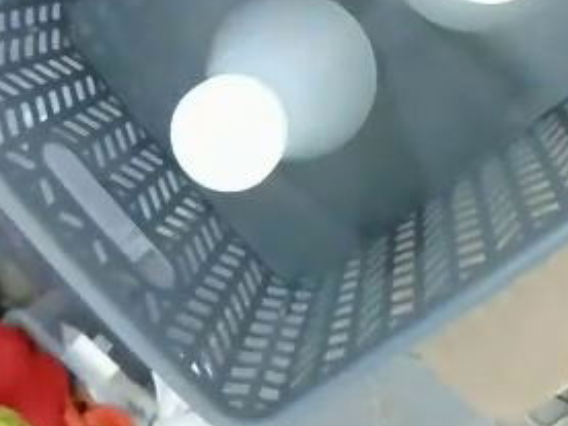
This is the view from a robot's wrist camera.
Looking at this photo, is the spot at pixel [400, 414] farther from the camera than the spot at pixel [13, 136]? Answer: yes
Please identify which of the spot at pixel [44, 231] and the spot at pixel [402, 241] is nearest the camera. Answer: spot at pixel [44, 231]
how far away is the spot at pixel [513, 178] from the camera in this shot
(in cm) Answer: 32.1
Which of the two, the spot at pixel [19, 379] or the spot at pixel [79, 40], is further from the camera? Answer: spot at pixel [19, 379]
Quick check: how far is the spot at pixel [13, 136] from the spot at pixel [79, 40] (cm)? Answer: 10.1
